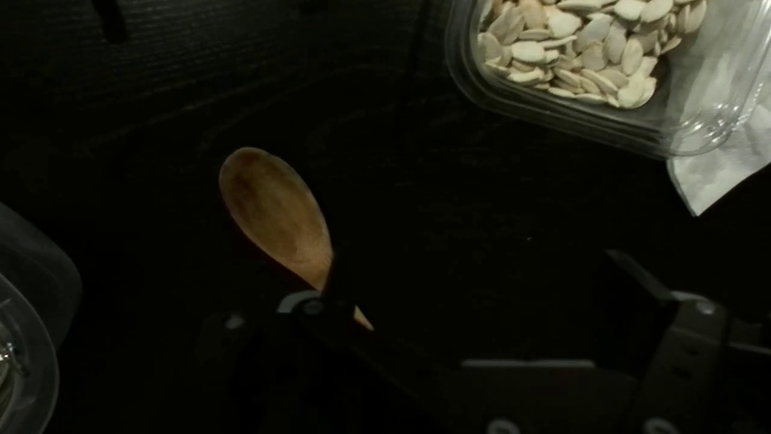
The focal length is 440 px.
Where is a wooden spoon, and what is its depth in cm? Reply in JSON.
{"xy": [268, 198], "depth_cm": 26.0}
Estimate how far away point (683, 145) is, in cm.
20.2
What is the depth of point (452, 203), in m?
0.272
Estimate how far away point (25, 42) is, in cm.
24.0
